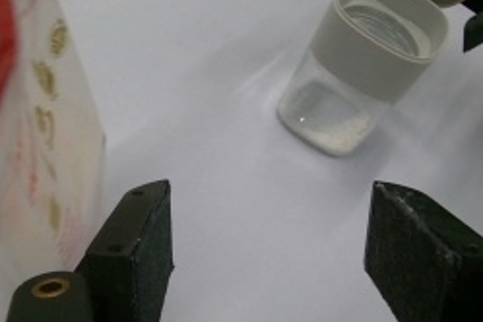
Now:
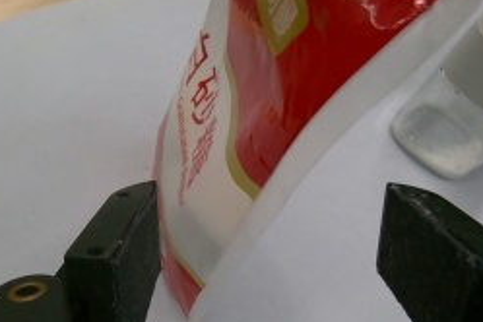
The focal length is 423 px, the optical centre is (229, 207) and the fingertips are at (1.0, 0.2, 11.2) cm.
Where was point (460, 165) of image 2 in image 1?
[346, 142]
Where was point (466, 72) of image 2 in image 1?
[333, 56]
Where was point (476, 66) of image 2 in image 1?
[341, 49]
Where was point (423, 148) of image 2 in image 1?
[309, 128]
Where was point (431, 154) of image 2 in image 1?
[317, 133]
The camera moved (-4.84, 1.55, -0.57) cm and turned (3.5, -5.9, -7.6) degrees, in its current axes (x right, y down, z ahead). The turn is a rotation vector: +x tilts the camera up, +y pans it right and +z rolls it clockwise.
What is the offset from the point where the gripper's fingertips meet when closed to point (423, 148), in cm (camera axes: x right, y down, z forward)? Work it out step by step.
In image 1: (309, 128)
Lens distortion: small
Without the rotation = (309, 128) rotated by (-3.5, 5.9, 7.6) degrees = (362, 167)
Disparity in x = 362 - 423 = -61 px
Pixels from centre = 362 - 229 = 133 px
Depth = (focal length × move right - pixels from centre × move ahead) / disparity = (423 × (-4.84) - 133 × (-0.57)) / (-61) = (-2047.32 - (-75.81)) / (-61) = -1971.51 / (-61) = 32.3 cm
Right of the camera ≈ 15.0 cm
Down from the camera ≈ -4.6 cm
From the fingertips = (right, down, depth) - fingertips = (15.0, -4.6, 32.3) - (1.0, 0.2, 11.2) = (14.0, -4.8, 21.1) cm
If I closed now, would that point be between the fingertips? no
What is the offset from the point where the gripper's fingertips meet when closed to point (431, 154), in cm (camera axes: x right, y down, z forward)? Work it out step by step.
In image 1: (317, 133)
Lens distortion: small
Without the rotation = (317, 133) rotated by (-3.5, 5.9, 7.6) degrees = (370, 173)
Disparity in x = 370 - 431 = -61 px
Pixels from centre = 370 - 229 = 141 px
Depth = (focal length × move right - pixels from centre × move ahead) / disparity = (423 × (-4.84) - 141 × (-0.57)) / (-61) = (-2047.32 - (-80.37)) / (-61) = -1966.95 / (-61) = 32.2 cm
Right of the camera ≈ 15.6 cm
Down from the camera ≈ -4.1 cm
From the fingertips = (right, down, depth) - fingertips = (15.6, -4.1, 32.2) - (1.0, 0.2, 11.2) = (14.6, -4.3, 21.0) cm
If I closed now, would that point be between the fingertips? no
